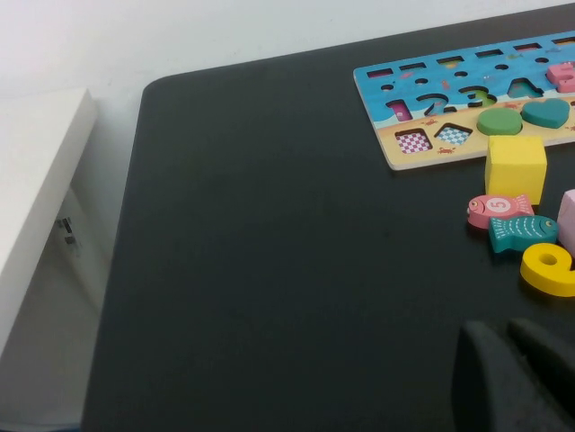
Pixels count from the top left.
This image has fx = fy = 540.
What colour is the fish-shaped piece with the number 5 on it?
The fish with the number 5 is pinkish red.
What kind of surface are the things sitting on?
A plain black tabletop
In this picture, how far from the camera is point (396, 171)?
Its depth is about 43.2 cm.
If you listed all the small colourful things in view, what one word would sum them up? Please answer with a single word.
Toys
I need to know: is the yellow cube at (514, 167) over 60 cm from the camera? Answer yes or no.
No
